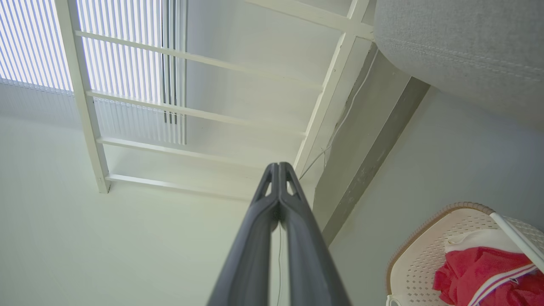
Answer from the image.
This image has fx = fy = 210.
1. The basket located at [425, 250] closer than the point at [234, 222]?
yes
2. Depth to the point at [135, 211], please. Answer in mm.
approx. 967 mm
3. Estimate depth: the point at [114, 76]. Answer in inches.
approx. 31 in
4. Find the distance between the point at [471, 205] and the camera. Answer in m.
approx. 0.31 m
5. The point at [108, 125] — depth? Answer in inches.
approx. 38 in
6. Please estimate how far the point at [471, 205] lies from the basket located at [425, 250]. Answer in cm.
approx. 16 cm
